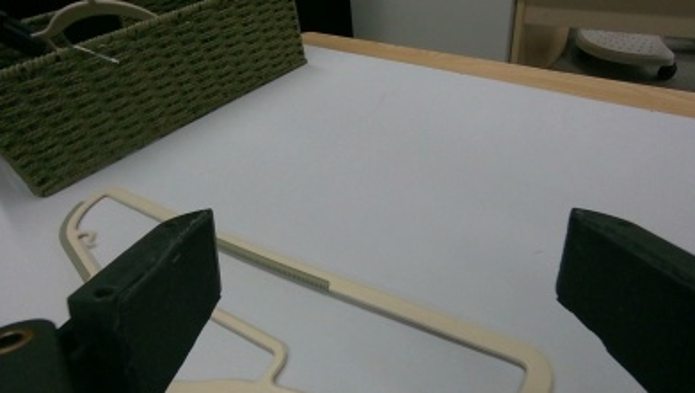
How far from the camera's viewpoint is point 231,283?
274 millimetres

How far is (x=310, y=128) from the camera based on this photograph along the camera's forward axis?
42.7cm

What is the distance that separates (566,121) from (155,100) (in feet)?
1.42

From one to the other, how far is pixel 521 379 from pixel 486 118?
10.46 inches

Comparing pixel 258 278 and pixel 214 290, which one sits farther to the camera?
pixel 258 278

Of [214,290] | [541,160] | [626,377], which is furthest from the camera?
[541,160]

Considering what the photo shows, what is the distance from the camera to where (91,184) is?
0.41 metres

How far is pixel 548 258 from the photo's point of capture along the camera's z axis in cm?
24.7

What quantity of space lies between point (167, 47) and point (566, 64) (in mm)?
1784

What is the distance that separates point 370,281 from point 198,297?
184 mm

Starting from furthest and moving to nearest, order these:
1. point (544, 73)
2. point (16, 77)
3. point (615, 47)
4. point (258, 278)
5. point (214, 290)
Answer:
point (615, 47)
point (544, 73)
point (16, 77)
point (258, 278)
point (214, 290)

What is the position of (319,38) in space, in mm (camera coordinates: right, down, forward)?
(-49, -276, 677)

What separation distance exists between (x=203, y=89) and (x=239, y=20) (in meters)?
0.10

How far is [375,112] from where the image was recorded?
430 mm

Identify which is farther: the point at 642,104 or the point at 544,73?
the point at 544,73

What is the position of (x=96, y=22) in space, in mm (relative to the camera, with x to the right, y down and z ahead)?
(-376, -262, 584)

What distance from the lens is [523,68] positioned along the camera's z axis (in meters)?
0.50

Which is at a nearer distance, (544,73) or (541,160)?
(541,160)

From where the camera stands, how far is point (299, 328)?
9.35 inches

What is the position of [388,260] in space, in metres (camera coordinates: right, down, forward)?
(0.028, 0.044, 0.267)

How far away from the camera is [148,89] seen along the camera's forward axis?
16.92 inches

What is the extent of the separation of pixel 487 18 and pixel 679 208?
137.0 centimetres

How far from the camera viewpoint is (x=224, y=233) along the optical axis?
0.31 metres
